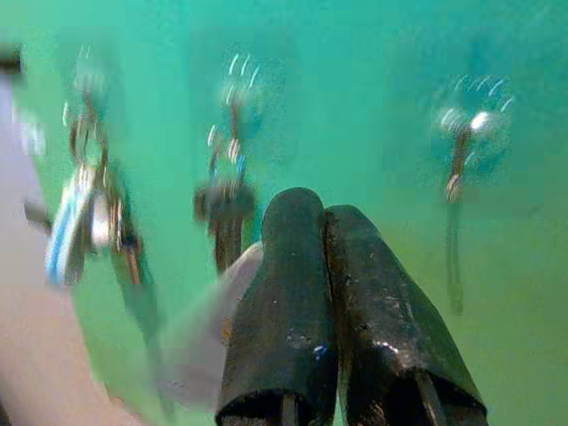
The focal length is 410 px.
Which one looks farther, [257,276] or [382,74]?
[382,74]

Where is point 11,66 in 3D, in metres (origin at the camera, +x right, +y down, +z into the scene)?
(-0.147, -0.079, 0.217)

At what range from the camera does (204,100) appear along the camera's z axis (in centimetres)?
15.1

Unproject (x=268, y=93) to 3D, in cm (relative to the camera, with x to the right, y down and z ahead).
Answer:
(-0.5, -4.0, 13.6)

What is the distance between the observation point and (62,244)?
7.83 inches

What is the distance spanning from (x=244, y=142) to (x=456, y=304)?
0.090 m

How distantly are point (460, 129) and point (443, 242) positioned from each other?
0.034m

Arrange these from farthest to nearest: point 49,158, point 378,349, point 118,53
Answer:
point 49,158
point 118,53
point 378,349

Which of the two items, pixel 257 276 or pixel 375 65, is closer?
pixel 257 276

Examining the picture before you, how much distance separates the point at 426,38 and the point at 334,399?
0.091 metres

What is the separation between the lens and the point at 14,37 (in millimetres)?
205

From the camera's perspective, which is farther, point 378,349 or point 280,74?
point 280,74

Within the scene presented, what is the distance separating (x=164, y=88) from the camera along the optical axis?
160 millimetres

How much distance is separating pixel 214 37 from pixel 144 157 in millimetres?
68

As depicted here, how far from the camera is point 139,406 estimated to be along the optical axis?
0.305 meters

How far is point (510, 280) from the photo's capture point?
0.118 metres

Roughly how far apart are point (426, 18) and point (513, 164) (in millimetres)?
44

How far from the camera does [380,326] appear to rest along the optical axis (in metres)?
0.061

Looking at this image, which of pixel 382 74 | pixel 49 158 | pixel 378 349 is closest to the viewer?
pixel 378 349

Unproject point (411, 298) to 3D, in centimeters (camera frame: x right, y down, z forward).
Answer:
(2.0, 1.4, 6.5)

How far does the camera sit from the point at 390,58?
112 millimetres

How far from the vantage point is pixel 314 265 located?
70 mm

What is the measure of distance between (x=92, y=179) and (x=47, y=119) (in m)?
0.045
